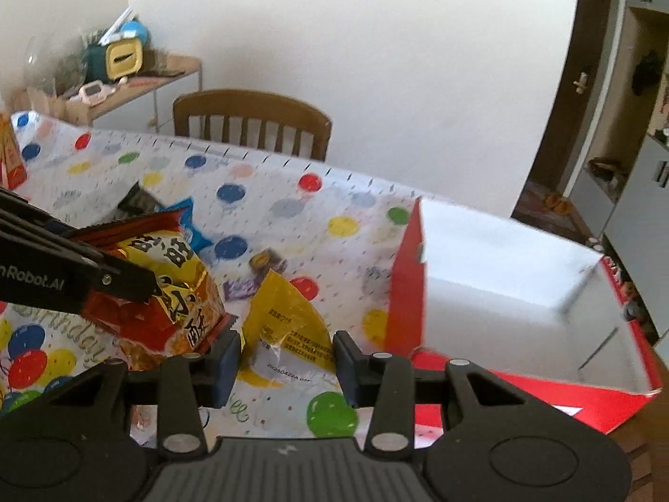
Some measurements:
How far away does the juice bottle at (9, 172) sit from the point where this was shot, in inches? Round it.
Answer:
Estimated at 19 in.
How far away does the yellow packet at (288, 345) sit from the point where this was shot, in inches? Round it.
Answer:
Estimated at 5 in.
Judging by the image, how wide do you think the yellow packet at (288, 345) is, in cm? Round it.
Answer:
My estimate is 3 cm.
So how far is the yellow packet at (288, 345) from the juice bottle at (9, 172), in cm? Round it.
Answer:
Close to 65 cm.
